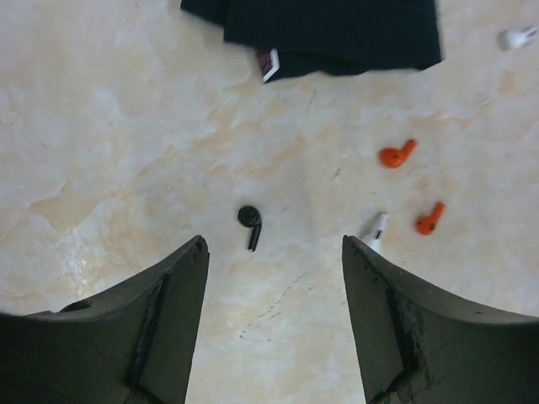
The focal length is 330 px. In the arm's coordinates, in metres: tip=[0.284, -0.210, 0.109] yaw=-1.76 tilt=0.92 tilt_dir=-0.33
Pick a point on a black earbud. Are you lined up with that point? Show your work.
Black earbud: at (250, 220)
Going straight down, the gripper lands at: (256, 233)
Offset right in the picture ≈ -0.005 m
Offset up in the picture ≈ 0.010 m
Picture right, in the arm's axes = (cos(yaw), sin(yaw)) = (cos(-1.76), sin(-1.76)) = (-0.188, -0.982)
Picture up, in the arm's axes = (-sin(yaw), cos(yaw)) = (0.982, -0.188)
Move = offset right * picture right + offset up * picture up = -0.005 * (-0.188, -0.982) + 0.010 * (0.982, -0.188) = (0.011, 0.003) m
Target = tip + move = (0.284, -0.210) + (0.011, 0.003) = (0.295, -0.207) m
Length of the move = sqrt(0.011^2 + 0.003^2) = 0.011 m
Lined up (within 0.02 m)? 0.011 < 0.02, so yes
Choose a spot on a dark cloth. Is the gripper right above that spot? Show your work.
Dark cloth: at (338, 29)
Going straight down, the gripper lands at: (256, 233)
Offset right in the picture ≈ 0.048 m
Offset up in the picture ≈ 0.130 m
Picture right, in the arm's axes = (cos(yaw), sin(yaw)) = (cos(-1.76), sin(-1.76)) = (-0.188, -0.982)
Picture up, in the arm's axes = (-sin(yaw), cos(yaw)) = (0.982, -0.188)
Move = offset right * picture right + offset up * picture up = 0.048 * (-0.188, -0.982) + 0.130 * (0.982, -0.188) = (0.119, -0.072) m
Target = tip + move = (0.284, -0.210) + (0.119, -0.072) = (0.403, -0.282) m
Length of the move = sqrt(0.119^2 + (-0.072)^2) = 0.139 m
Lined up (within 0.02 m)? 0.139 >= 0.02, so no
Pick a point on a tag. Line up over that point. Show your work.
Tag: at (268, 62)
Going straight down, the gripper lands at: (256, 233)
Offset right in the picture ≈ 0.007 m
Offset up in the picture ≈ 0.116 m
Picture right, in the arm's axes = (cos(yaw), sin(yaw)) = (cos(-1.76), sin(-1.76)) = (-0.188, -0.982)
Picture up, in the arm's axes = (-sin(yaw), cos(yaw)) = (0.982, -0.188)
Move = offset right * picture right + offset up * picture up = 0.007 * (-0.188, -0.982) + 0.116 * (0.982, -0.188) = (0.113, -0.029) m
Target = tip + move = (0.284, -0.210) + (0.113, -0.029) = (0.397, -0.239) m
Length of the move = sqrt(0.113^2 + (-0.029)^2) = 0.117 m
Lined up before moving (within 0.02 m)? 0.117 >= 0.02, so no
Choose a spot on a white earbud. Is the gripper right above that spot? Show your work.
White earbud: at (376, 230)
Going straight down, the gripper lands at: (256, 233)
Offset right in the picture ≈ 0.088 m
Offset up in the picture ≈ 0.002 m
Picture right, in the arm's axes = (cos(yaw), sin(yaw)) = (cos(-1.76), sin(-1.76)) = (-0.188, -0.982)
Picture up, in the arm's axes = (-sin(yaw), cos(yaw)) = (0.982, -0.188)
Move = offset right * picture right + offset up * picture up = 0.088 * (-0.188, -0.982) + 0.002 * (0.982, -0.188) = (-0.015, -0.087) m
Target = tip + move = (0.284, -0.210) + (-0.015, -0.087) = (0.269, -0.297) m
Length of the move = sqrt((-0.015)^2 + (-0.087)^2) = 0.088 m
Lined up (within 0.02 m)? 0.088 >= 0.02, so no
